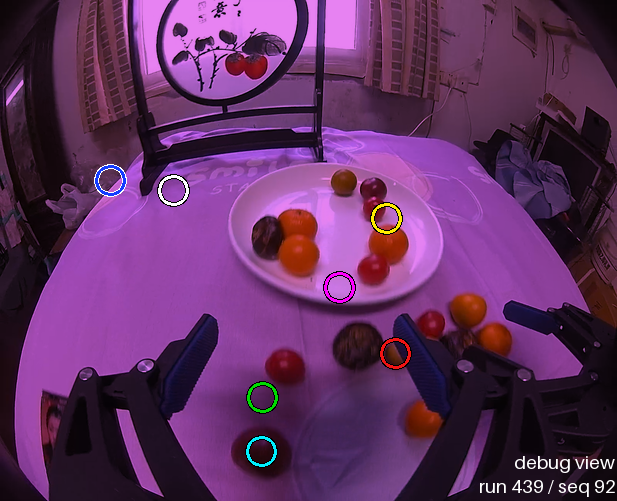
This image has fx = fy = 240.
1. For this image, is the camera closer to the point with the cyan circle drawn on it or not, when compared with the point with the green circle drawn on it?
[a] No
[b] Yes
b
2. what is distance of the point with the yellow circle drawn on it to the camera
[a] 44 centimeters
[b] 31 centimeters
b
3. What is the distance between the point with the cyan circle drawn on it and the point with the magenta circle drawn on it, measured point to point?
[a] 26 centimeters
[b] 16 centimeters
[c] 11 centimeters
b
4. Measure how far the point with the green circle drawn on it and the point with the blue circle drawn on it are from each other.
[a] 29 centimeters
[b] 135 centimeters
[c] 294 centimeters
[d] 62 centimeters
b
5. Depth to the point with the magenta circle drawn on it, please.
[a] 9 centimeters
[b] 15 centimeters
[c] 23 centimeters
c
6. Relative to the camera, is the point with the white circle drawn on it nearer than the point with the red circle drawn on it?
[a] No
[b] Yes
a
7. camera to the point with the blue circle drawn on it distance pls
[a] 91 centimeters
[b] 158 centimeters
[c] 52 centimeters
a
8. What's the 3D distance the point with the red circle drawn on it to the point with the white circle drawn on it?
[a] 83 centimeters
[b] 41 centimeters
b
